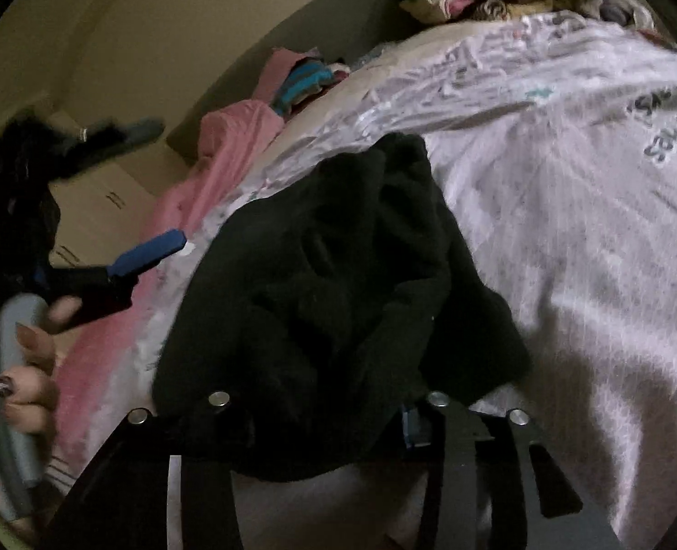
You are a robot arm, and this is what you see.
Of the spot at pixel x=383, y=267 and the spot at pixel x=310, y=392, the one nearer the lens is the spot at pixel x=310, y=392.
From where the picture was taken, the soft black garment at pixel x=341, y=269 is about 13 centimeters away.
A straight line from the spot at pixel x=209, y=136 to the soft black garment at pixel x=341, y=269 would be 142 centimeters long.
Of the spot at pixel x=486, y=141 and the spot at pixel x=375, y=221, the more remote from the camera is the spot at pixel x=486, y=141.
From where the picture was taken, the spot at pixel x=209, y=136 is about 118 centimeters away.
The camera sees the spot at pixel x=530, y=101 at a depth of 16 centimeters.
By my estimate, the spot at pixel x=151, y=483 is 4 centimeters from the camera.
